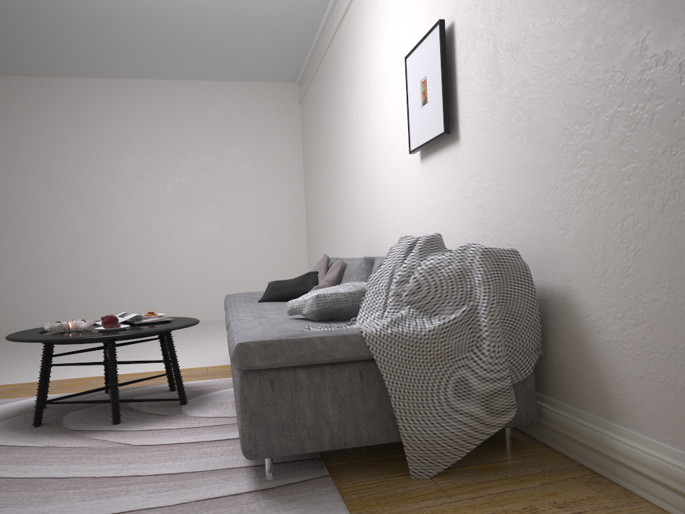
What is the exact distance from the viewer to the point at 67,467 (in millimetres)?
2230

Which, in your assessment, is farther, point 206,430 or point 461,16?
point 461,16

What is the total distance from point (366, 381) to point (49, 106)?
7.14 metres

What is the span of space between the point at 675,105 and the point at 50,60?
23.7 feet

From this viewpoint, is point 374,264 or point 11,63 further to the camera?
point 11,63

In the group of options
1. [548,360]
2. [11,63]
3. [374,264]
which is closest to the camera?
[548,360]

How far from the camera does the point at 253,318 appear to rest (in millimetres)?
3431

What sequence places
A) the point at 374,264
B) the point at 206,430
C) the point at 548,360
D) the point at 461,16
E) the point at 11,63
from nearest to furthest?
the point at 548,360, the point at 206,430, the point at 461,16, the point at 374,264, the point at 11,63

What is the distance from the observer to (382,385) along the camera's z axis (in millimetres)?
2037

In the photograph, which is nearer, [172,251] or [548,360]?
[548,360]

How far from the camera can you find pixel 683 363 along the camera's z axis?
5.20 ft

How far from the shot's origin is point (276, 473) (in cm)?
206

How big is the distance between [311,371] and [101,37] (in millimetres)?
5711

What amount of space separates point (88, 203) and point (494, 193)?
6.44 meters

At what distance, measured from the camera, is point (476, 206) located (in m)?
2.80

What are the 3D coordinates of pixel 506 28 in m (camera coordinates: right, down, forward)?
(0.58, -0.95, 2.45)

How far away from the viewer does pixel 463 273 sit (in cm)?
214

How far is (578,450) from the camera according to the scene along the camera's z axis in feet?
6.71

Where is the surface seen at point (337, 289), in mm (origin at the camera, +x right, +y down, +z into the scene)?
(-135, 149, 2782)

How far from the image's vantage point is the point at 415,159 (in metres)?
3.63

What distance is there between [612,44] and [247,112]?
681cm

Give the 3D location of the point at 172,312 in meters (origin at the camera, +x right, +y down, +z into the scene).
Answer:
(-2.55, 0.73, 7.80)

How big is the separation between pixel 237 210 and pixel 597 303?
21.7ft
